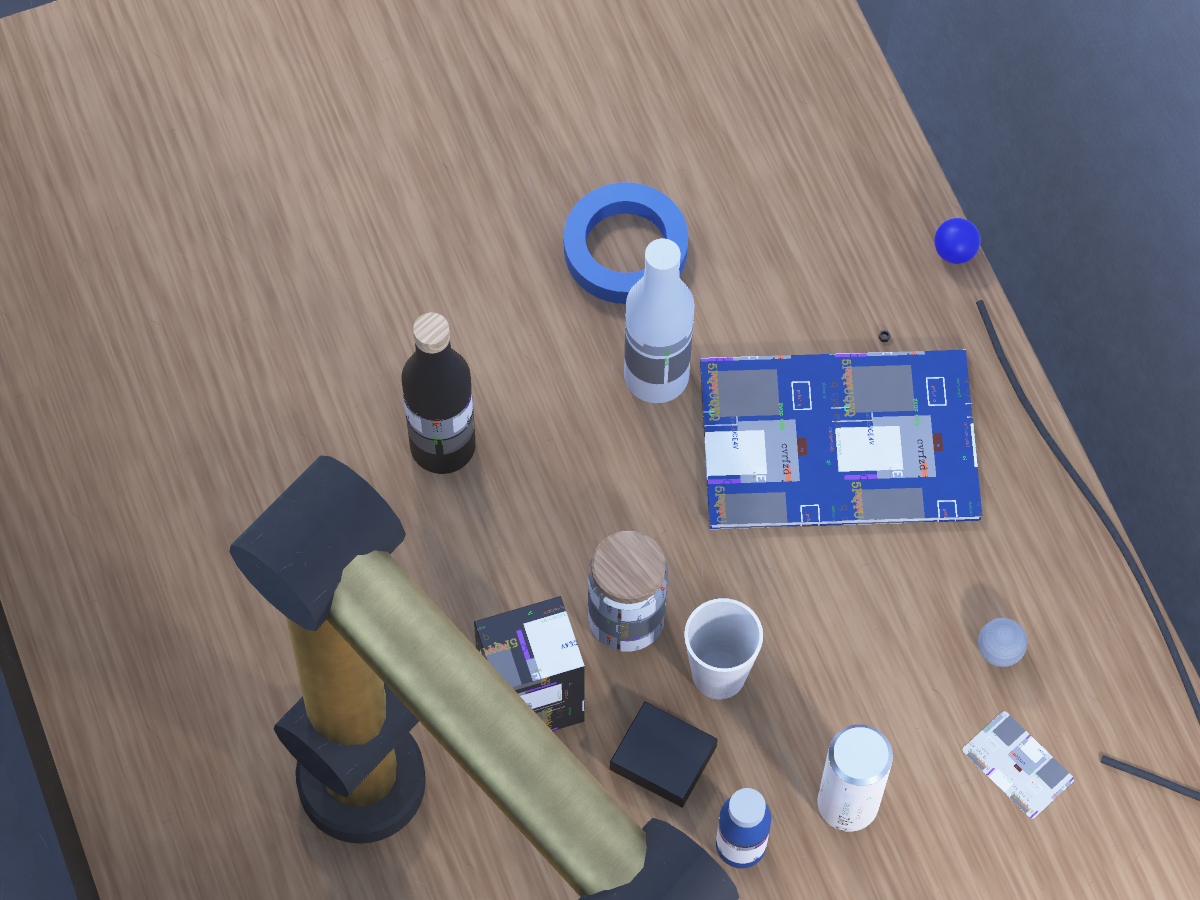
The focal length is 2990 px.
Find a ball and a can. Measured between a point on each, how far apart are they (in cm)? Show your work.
Ball: at (1002, 642), depth ~ 259.7 cm
Can: at (854, 777), depth ~ 244.7 cm
Gap in the image plane ~ 17.3 cm
Depth gap = 259.7 - 244.7 = 15.0 cm
Distance = sqrt(gap in the image plane**2 + depth gap**2) = sqrt(17.3**2 + 15.0**2) = 22.9 cm
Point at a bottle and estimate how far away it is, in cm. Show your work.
Position in the image: (743, 829)
Opposite edges: (718, 824), (768, 831)
Apparent size = sqrt((768 - 718)**2 + (831 - 824)**2) = 50 px
Actual size ~ 4.2 cm
Depth = focal length * actual size / apparent size = 2990 * 4.2 / 50 = 251.2 cm
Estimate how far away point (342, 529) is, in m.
2.05
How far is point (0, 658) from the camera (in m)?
2.33
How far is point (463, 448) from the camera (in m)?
2.67
